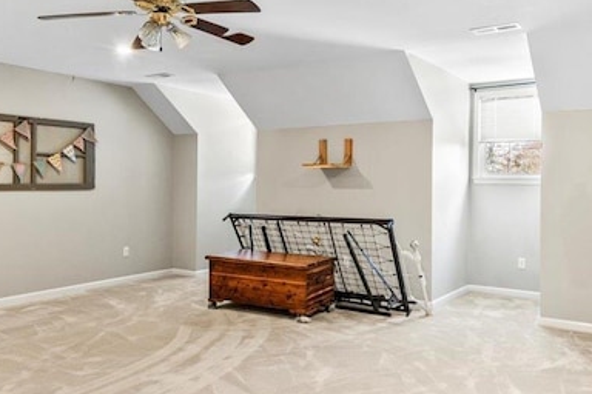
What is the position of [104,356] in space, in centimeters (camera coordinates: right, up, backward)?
(-147, -123, -430)

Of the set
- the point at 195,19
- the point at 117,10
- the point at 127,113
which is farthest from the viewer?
the point at 127,113

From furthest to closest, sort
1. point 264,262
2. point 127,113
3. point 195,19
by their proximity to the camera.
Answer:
point 127,113, point 264,262, point 195,19

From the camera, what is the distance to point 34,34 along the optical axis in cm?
478

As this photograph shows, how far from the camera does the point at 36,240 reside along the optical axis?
6337 mm

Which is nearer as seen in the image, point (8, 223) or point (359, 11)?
point (359, 11)

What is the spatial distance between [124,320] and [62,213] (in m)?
1.93

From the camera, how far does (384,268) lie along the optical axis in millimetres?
6038

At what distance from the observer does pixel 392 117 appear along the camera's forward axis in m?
5.89

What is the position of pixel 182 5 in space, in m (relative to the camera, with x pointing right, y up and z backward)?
(-0.68, 1.15, -3.27)

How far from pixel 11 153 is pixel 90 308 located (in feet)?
6.28

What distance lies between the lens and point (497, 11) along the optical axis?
151 inches

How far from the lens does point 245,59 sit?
5534 mm

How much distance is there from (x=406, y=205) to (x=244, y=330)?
2.19 m

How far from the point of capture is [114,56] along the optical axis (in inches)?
219

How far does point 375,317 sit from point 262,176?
2473 mm

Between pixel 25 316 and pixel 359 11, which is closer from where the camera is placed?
pixel 359 11

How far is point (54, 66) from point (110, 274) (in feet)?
8.80

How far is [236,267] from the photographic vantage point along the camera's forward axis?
573cm

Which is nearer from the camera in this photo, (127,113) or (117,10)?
(117,10)

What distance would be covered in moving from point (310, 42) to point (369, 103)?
1.29 m

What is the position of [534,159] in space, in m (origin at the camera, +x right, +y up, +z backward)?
(2.81, 0.45, -6.26)

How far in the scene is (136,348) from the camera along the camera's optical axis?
4493mm
